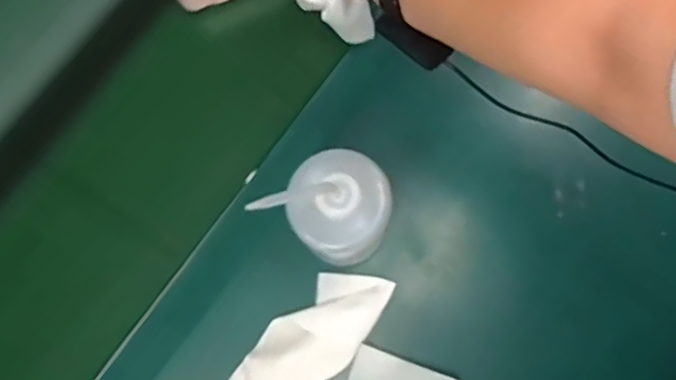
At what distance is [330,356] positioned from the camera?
1.870ft

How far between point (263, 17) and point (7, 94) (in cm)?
26.5

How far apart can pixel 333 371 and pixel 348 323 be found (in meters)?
0.041

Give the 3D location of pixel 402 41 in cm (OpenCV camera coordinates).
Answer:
(5.3, -12.0, 52.8)

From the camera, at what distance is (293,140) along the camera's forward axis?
74.7 centimetres

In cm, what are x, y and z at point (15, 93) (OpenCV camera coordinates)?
(-31.9, -9.6, 66.0)

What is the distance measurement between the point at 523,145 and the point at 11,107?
0.531m

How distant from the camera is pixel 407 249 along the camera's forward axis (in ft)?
2.427

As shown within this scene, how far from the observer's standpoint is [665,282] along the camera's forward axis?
68.1 centimetres

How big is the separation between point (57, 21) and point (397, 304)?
0.466 m

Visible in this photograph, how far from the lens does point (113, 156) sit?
70.2 cm

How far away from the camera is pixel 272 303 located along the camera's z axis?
0.716 m

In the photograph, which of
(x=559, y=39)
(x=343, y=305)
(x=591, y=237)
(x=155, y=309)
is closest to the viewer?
(x=559, y=39)

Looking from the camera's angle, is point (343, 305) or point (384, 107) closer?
point (343, 305)

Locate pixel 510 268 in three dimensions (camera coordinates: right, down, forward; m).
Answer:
(0.194, 0.088, 0.732)

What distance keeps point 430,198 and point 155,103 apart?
1.065ft

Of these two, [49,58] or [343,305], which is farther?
[49,58]

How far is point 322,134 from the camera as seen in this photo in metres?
0.747

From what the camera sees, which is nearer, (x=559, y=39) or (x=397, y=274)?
(x=559, y=39)

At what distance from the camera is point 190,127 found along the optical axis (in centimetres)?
73.0

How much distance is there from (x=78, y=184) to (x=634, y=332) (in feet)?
1.983

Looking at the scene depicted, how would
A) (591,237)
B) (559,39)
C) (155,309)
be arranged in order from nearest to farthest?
(559,39) < (155,309) < (591,237)

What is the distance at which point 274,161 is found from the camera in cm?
74.8
